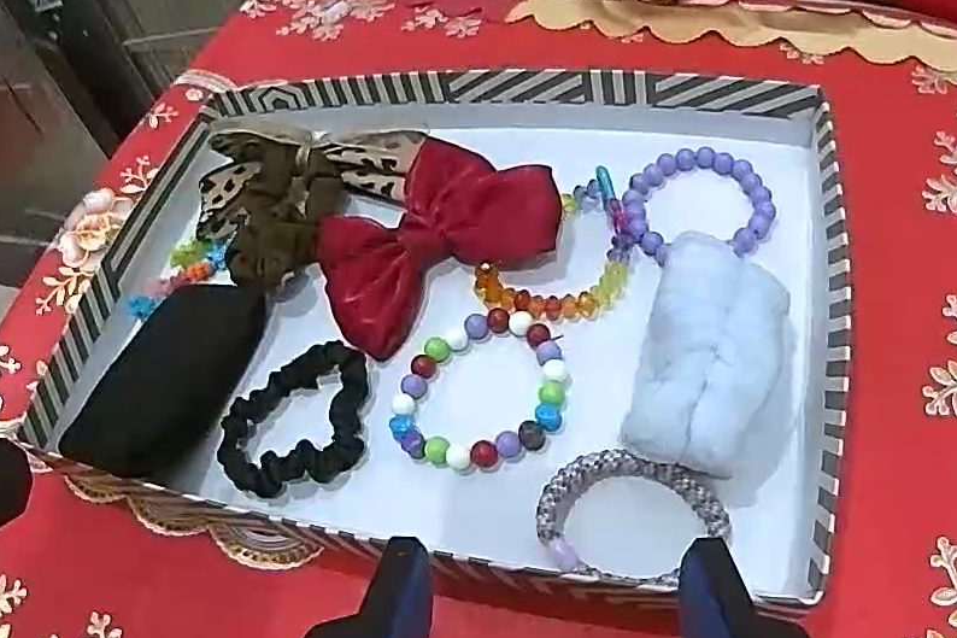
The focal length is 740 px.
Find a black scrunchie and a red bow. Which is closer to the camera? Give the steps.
Black scrunchie: at (279, 470), depth ~ 26.5 cm
Red bow: at (465, 209), depth ~ 30.9 cm
Compare the depths: 26.5 < 30.9
Closer: black scrunchie
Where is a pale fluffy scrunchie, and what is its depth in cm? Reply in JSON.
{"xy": [714, 339], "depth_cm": 23.3}
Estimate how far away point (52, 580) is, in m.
0.272
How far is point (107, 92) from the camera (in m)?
1.093
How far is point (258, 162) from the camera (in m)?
0.354
